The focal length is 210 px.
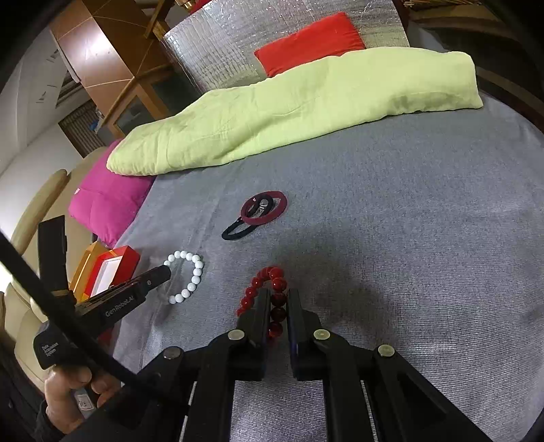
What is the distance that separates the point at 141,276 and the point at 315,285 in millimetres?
176

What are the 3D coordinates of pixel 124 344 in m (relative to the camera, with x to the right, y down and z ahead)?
(-0.212, 0.147, 0.207)

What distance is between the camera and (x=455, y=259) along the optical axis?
10.7cm

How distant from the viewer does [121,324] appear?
236 mm

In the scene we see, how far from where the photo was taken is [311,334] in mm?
74

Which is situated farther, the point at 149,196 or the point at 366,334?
the point at 149,196

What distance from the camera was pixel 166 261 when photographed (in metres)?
0.257

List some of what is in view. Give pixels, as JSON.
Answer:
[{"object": "red bracelet", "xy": [269, 282]}]

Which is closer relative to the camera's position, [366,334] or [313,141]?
[366,334]

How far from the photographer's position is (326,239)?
0.170 metres

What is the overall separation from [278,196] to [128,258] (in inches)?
10.99

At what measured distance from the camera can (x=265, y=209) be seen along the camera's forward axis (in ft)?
0.721

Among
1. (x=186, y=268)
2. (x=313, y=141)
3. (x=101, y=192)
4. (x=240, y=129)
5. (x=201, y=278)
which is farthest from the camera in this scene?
(x=101, y=192)

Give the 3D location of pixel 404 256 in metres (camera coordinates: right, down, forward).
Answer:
(0.092, 0.012, 0.129)

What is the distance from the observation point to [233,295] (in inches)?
7.03

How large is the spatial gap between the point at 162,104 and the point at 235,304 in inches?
38.64

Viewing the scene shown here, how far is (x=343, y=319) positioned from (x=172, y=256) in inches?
9.13

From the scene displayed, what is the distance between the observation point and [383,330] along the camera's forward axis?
10.7 centimetres
